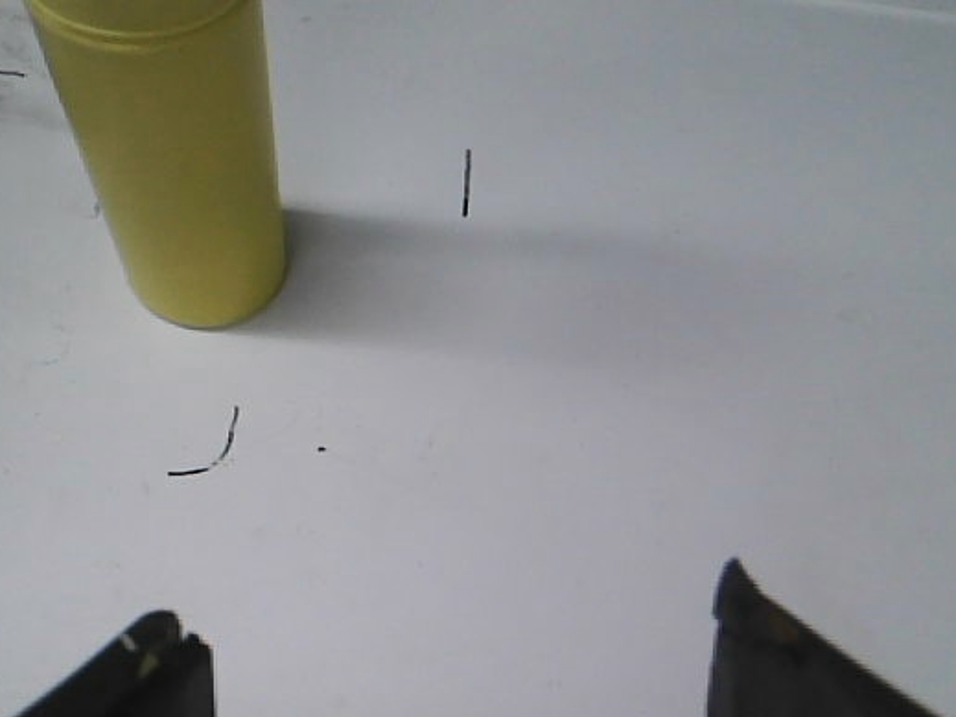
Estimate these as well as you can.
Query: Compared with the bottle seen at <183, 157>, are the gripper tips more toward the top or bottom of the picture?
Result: bottom
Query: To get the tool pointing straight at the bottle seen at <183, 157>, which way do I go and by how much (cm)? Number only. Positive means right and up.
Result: [-8.2, 4.8]
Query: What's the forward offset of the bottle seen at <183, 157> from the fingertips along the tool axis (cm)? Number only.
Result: 19.0
